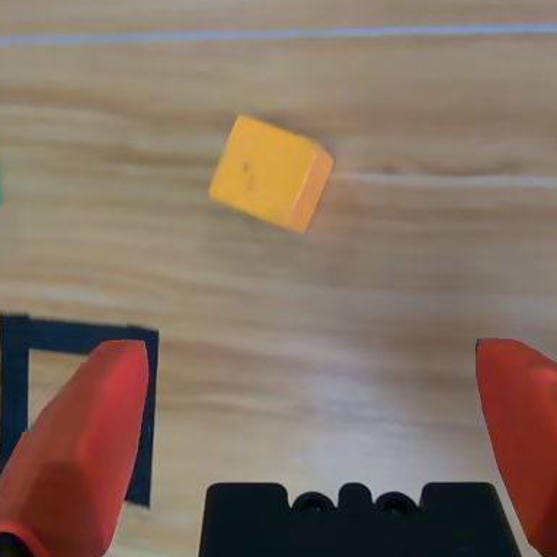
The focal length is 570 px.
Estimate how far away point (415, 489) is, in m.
0.286
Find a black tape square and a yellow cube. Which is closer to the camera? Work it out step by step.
Black tape square: pixel (22, 333), depth ≈ 33.1 cm
Yellow cube: pixel (271, 176), depth ≈ 24.9 cm
Compare the depths: 24.9 < 33.1
Closer: yellow cube
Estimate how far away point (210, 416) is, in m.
0.308
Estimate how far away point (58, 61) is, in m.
0.310
